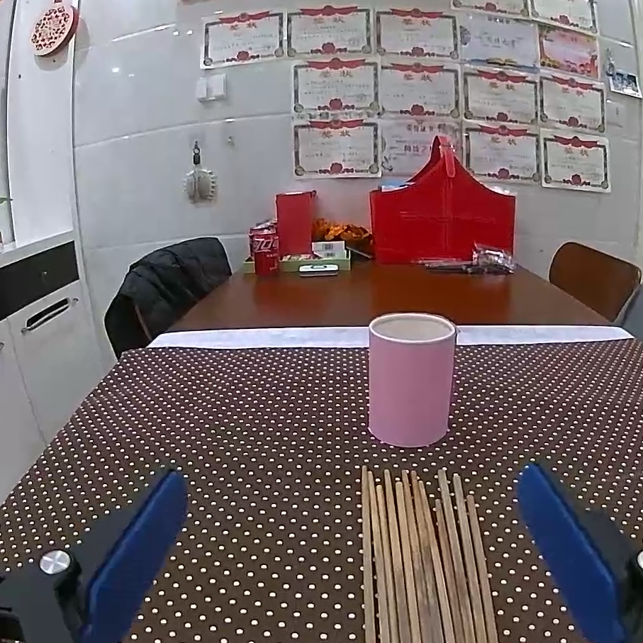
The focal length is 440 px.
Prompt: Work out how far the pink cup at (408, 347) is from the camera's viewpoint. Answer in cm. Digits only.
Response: 36.7

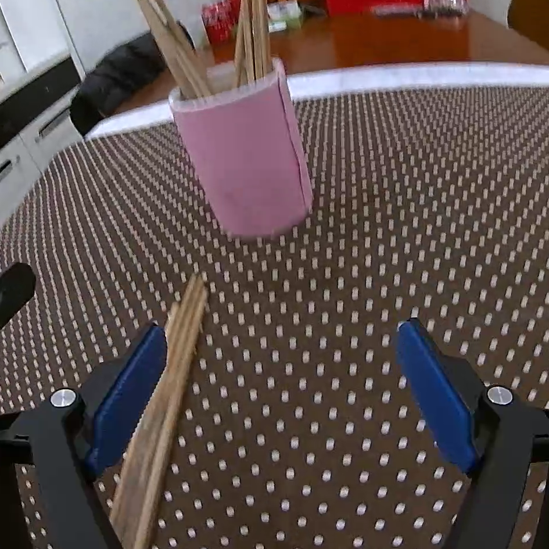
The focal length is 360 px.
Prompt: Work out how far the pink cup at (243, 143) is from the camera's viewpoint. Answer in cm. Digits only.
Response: 21.4

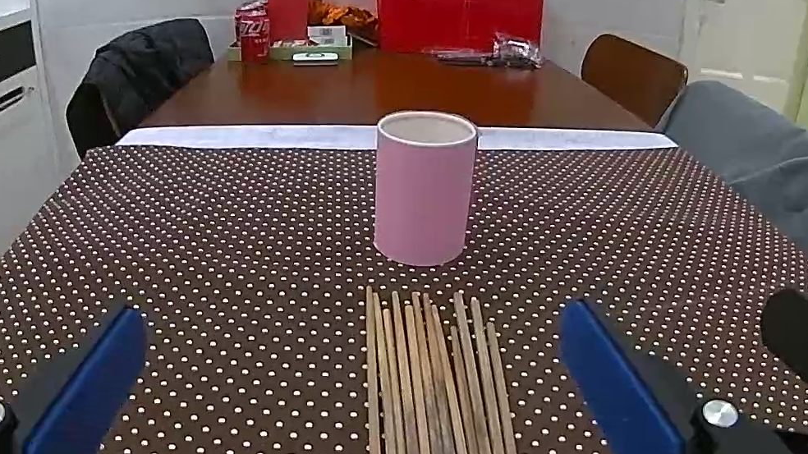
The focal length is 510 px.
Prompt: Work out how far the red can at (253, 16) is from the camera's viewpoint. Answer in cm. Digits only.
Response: 104.2

